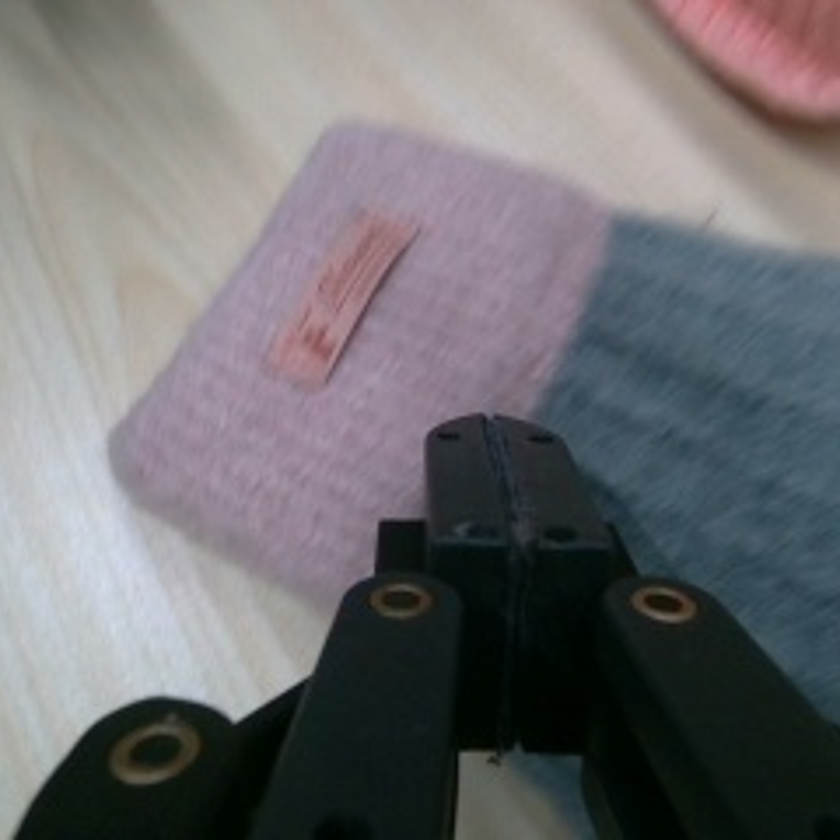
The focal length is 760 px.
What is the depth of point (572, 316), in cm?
13.4
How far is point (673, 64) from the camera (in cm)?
15.1
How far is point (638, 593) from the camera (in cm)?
7.0
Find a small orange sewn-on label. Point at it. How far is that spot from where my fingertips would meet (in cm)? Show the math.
Where the fingertips would meet: at (471, 463), depth: about 11.2 cm
Small orange sewn-on label: at (313, 341), depth: about 13.7 cm
Ahead = object depth - fingertip depth = 13.7 - 11.2 = 2.5 cm
Right of the fingertips: about -2.7 cm
Down from the fingertips: about -2.1 cm
Straight-line distance = sqrt(ahead^2 + right^2 + down^2) = sqrt(2.5^2 + (-2.7)^2 + (-2.1)^2) = 4.2 cm
